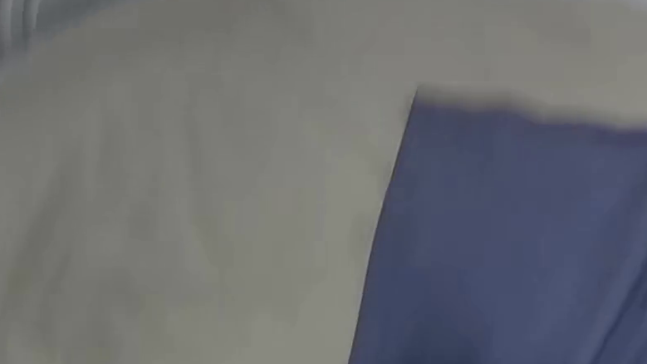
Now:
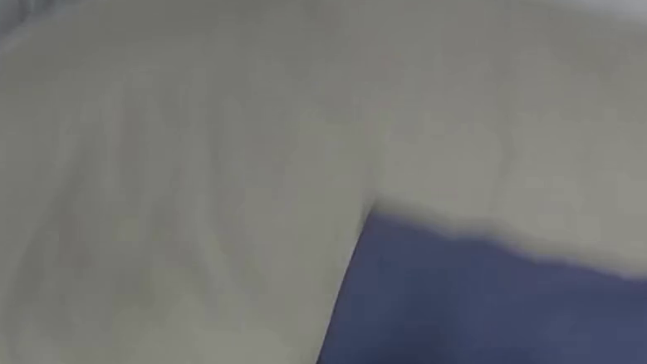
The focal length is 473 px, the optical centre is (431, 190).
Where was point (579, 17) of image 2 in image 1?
out of view
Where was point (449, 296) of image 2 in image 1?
[450, 266]
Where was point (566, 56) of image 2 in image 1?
[544, 32]
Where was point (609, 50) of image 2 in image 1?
[586, 23]
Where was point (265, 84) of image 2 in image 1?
[244, 88]
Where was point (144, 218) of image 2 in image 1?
[131, 226]
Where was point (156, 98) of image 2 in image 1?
[136, 114]
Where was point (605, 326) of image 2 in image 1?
[618, 279]
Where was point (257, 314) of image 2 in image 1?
[251, 306]
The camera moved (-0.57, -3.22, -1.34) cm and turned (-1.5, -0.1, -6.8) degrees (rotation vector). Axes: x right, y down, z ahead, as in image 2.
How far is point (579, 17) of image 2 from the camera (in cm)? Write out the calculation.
Match in image 1: out of view, so can't triangulate
Depth ~ 93.6 cm
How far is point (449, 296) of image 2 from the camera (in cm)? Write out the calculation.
Match in image 1: (450, 266)
Lens distortion: small
Without the rotation = (450, 266) rotated by (1.5, 0.1, 6.8) degrees = (442, 255)
Parallax in y = 255 - 296 = -41 px
Pixels from centre = 255 - 190 = 65 px
Depth = (focal length * move down - pixels from centre * move ahead) / parallax = (473 * (-3.22) - 65 * (-1.34)) / (-41) = (-1523.06 - (-87.1)) / (-41) = -1435.96 / (-41) = 35.0 cm
